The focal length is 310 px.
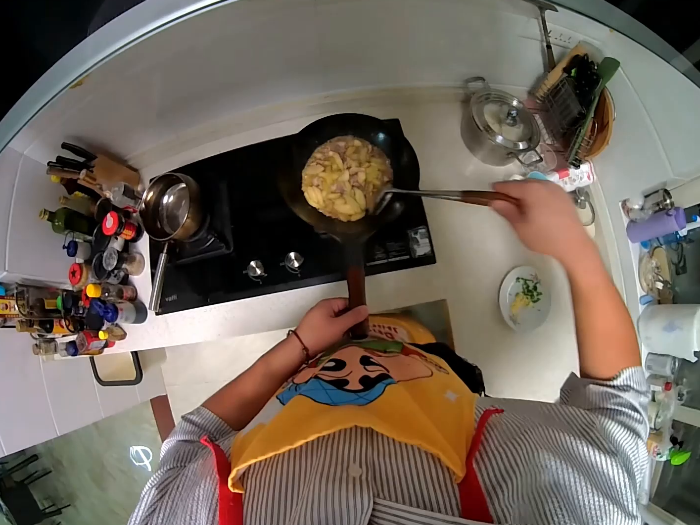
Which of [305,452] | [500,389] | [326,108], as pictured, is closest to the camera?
[305,452]

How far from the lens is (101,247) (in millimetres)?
694

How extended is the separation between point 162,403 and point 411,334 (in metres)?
1.819

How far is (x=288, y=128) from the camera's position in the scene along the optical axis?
800mm

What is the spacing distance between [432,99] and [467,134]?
0.144 meters

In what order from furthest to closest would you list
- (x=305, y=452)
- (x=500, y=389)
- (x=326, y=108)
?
(x=326, y=108), (x=500, y=389), (x=305, y=452)

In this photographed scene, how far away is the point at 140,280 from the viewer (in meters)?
0.772

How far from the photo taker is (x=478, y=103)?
704mm

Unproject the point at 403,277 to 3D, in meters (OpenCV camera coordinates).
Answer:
(0.133, 0.036, 0.753)

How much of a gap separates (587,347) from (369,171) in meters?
0.575

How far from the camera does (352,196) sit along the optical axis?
0.680 metres

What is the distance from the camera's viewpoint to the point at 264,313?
29.15 inches

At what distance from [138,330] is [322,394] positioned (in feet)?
2.459

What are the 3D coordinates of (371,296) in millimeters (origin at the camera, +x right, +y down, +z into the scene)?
(52, 84, 741)

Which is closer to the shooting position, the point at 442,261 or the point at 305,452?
the point at 305,452

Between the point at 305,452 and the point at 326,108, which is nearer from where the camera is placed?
the point at 305,452

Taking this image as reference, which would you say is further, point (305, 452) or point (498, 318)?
point (498, 318)

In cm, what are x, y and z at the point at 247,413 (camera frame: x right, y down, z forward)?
(-14.8, 21.4, 38.2)

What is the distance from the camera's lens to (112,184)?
2.185 feet

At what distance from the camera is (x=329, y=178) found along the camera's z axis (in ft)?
2.216

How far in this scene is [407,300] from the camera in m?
0.741

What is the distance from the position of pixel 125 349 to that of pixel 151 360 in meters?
0.184

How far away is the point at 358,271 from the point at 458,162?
53.8 cm
